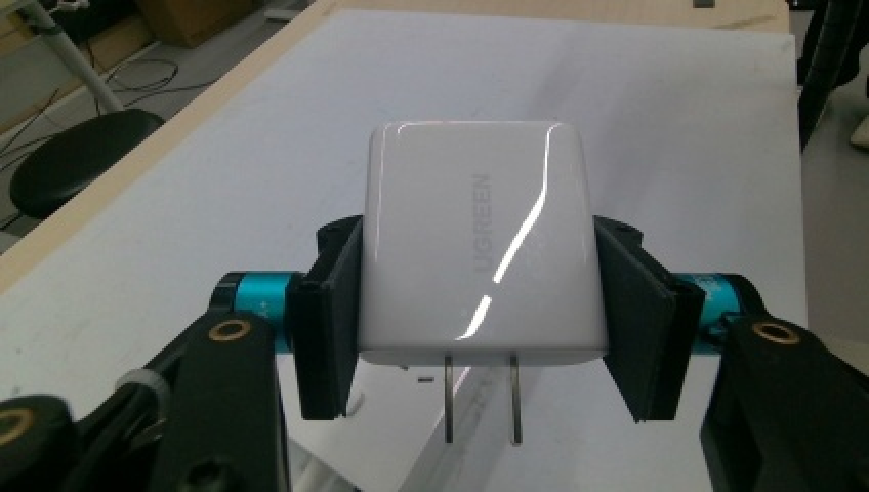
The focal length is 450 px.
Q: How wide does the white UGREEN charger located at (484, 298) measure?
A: Approx. 0.050 meters
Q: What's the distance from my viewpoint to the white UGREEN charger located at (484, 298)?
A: Approx. 0.091 meters
